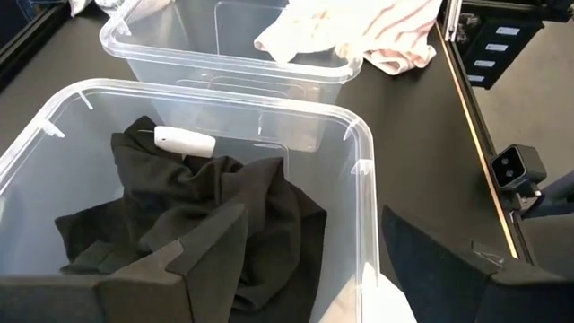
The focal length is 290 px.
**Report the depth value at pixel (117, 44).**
Around 26.9 cm.

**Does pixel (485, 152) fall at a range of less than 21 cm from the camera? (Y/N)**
N.

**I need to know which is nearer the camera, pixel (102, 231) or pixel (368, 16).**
Pixel (102, 231).

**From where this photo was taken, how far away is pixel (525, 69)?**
Around 195.2 cm.

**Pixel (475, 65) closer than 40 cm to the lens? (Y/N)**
N.

